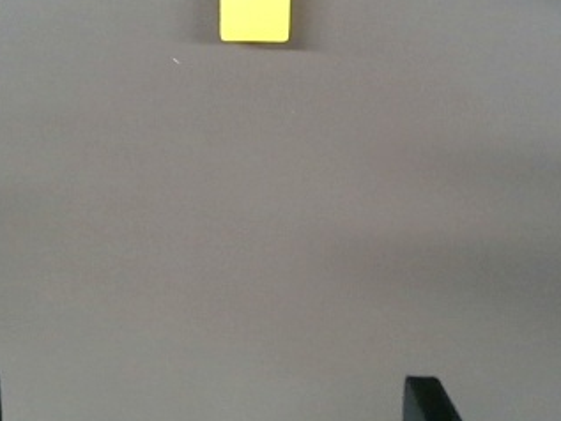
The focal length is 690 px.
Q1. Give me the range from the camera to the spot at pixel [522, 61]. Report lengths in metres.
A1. 0.533

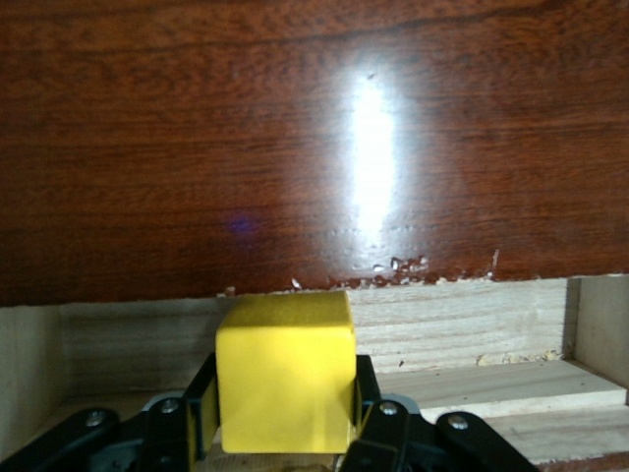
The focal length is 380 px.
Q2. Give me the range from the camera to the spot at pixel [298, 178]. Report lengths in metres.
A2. 0.119

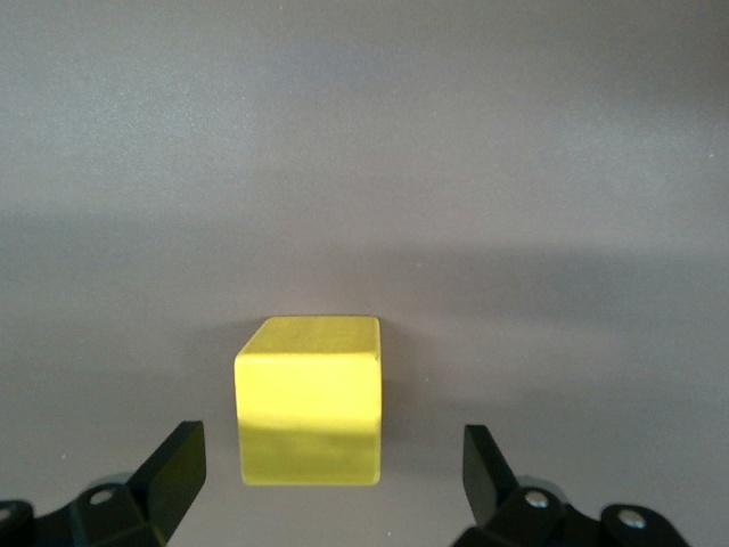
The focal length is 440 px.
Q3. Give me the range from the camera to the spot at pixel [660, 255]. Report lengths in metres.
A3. 0.186

